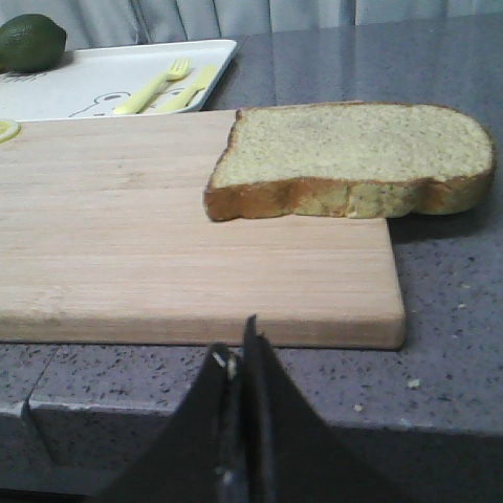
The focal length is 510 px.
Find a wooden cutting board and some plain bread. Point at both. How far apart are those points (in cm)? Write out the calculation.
Wooden cutting board: pixel (108, 241), depth ~ 25.0 cm
Plain bread: pixel (350, 158), depth ~ 25.9 cm
Difference in the image plane ~ 12.7 cm
Depth difference = 25.9 - 25.0 = 0.9 cm
Straight-line distance = sqrt(difference in the image plane**2 + depth difference**2) = sqrt(12.7**2 + 0.9**2) = 12.7 cm
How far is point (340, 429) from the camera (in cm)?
16.8
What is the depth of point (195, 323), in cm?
19.7
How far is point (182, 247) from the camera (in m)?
0.238
